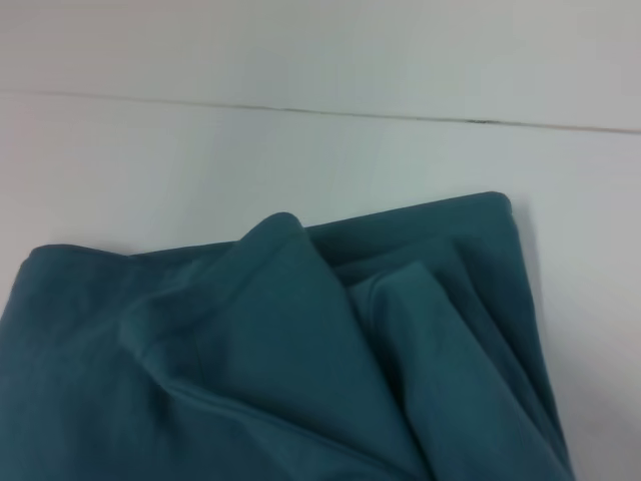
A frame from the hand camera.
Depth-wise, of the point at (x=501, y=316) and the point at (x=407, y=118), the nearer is the point at (x=501, y=316).
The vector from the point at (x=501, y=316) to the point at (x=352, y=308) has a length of 6cm.
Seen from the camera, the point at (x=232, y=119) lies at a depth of 37cm.
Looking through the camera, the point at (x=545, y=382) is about 24cm away.
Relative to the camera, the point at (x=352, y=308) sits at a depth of 25cm.
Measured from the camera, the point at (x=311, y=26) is 40cm away.
